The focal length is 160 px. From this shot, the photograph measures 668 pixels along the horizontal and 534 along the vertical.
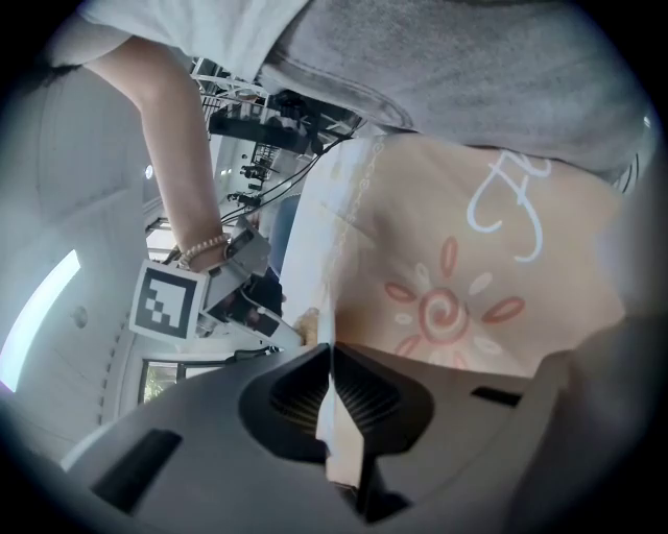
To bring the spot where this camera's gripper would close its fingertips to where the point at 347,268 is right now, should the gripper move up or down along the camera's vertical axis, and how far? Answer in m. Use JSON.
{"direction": "up", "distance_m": 0.051}

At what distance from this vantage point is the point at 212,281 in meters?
0.123

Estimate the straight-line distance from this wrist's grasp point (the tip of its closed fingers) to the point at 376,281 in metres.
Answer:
0.075

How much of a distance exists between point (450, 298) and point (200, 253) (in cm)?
22.8

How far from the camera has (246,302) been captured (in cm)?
14.7

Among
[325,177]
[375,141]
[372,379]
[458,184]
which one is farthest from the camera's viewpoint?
[325,177]

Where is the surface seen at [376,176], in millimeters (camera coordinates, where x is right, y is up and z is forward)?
(53, 108, 170)

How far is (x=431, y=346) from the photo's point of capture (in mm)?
105

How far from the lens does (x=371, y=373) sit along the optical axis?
6.8cm

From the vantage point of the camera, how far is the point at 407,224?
134 millimetres

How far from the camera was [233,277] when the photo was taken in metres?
0.135

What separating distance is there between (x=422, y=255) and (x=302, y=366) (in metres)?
0.120

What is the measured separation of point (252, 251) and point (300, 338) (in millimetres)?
117

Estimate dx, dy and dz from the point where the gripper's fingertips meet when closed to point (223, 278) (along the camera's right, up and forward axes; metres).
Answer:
(-0.108, 0.042, 0.020)

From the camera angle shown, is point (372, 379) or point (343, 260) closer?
point (372, 379)

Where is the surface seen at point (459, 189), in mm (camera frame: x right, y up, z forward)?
(98, 59, 94)

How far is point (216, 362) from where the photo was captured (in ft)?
6.216

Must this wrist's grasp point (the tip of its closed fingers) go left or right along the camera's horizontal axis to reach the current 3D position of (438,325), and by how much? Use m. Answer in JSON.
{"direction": "right", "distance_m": 0.074}

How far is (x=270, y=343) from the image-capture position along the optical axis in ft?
0.509

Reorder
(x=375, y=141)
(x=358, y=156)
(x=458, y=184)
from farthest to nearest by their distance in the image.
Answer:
1. (x=358, y=156)
2. (x=375, y=141)
3. (x=458, y=184)

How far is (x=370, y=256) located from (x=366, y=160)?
0.132 metres

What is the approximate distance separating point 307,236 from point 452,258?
0.269 metres

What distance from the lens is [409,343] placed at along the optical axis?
12.1 centimetres

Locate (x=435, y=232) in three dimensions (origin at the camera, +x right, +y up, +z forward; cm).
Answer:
(8.3, 2.8, 11.2)

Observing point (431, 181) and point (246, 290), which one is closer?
point (431, 181)

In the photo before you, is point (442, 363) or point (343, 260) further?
point (343, 260)

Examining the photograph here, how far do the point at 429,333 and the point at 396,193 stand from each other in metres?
0.134
